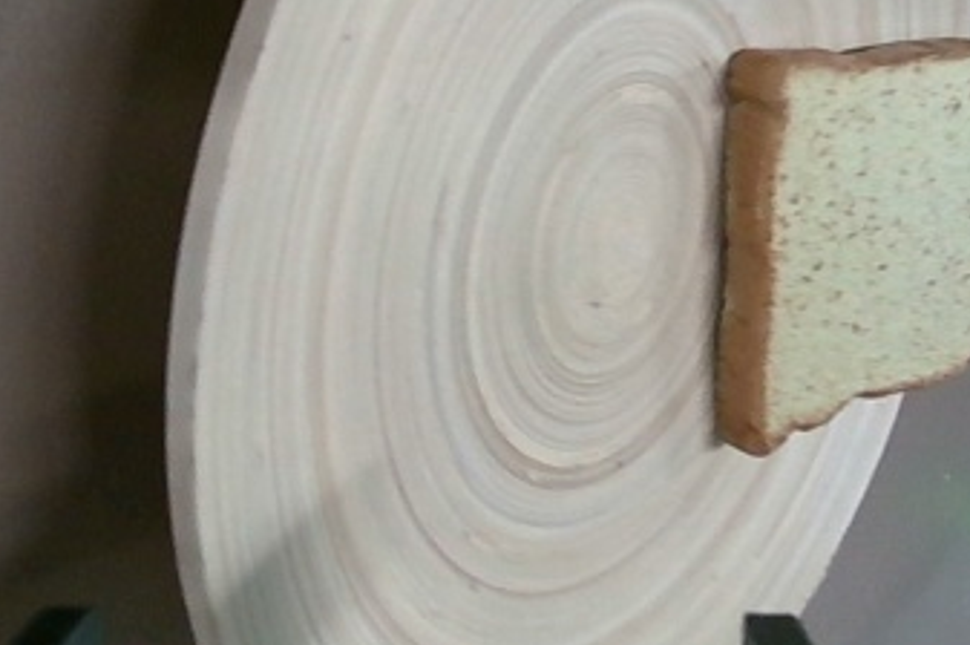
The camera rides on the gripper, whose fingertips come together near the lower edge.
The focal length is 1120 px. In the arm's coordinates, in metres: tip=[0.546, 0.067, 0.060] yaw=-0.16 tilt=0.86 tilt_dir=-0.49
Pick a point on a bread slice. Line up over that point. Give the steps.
Bread slice: pixel (896, 174)
Where the gripper would land: (276, 547)
Error right in the image ≈ 0.216 m
Error up in the image ≈ 0.016 m
Image right, in the arm's axes = (cos(yaw), sin(yaw)) = (cos(-0.16), sin(-0.16)) = (0.987, -0.159)
Image up, in the arm's axes = (-sin(yaw), cos(yaw)) = (0.159, 0.987)
Move = error right · image right + error up · image up = 0.216 · (0.987, -0.159) + 0.016 · (0.159, 0.987) = (0.216, -0.019) m
Target = tip + move = (0.546, 0.067) + (0.216, -0.019) = (0.762, 0.048) m
Length of the move = √(0.216² + (-0.019)²) = 0.217 m
Lined up to begin with (within 0.02 m)? 0.217 ≥ 0.02, so no
